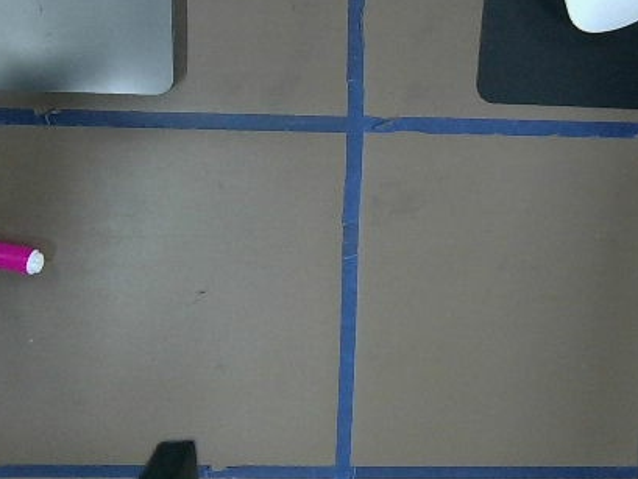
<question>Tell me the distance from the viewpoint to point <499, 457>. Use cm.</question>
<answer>50.1</answer>
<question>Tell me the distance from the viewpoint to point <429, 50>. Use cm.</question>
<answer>41.7</answer>
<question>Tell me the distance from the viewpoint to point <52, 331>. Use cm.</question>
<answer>47.8</answer>
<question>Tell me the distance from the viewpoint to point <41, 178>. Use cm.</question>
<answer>44.6</answer>
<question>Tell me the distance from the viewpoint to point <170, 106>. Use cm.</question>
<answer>43.1</answer>
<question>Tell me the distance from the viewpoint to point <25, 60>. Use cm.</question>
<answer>41.8</answer>
